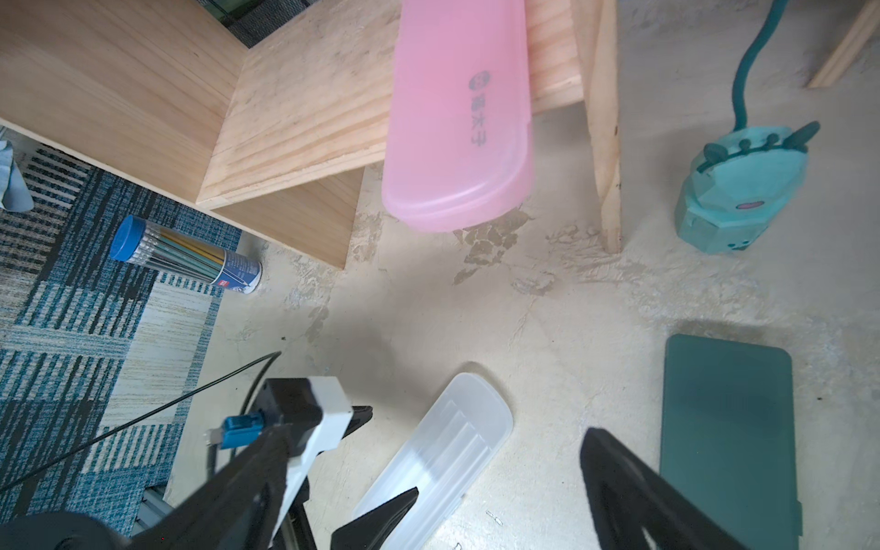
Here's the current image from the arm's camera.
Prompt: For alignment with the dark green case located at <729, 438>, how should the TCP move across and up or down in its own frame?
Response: To center the dark green case located at <729, 438> on the tool axis, the gripper moves 20.9 cm to the right and 10.9 cm down.

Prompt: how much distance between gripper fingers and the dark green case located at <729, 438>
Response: The dark green case located at <729, 438> lies roughly 25.1 cm from the fingertips.

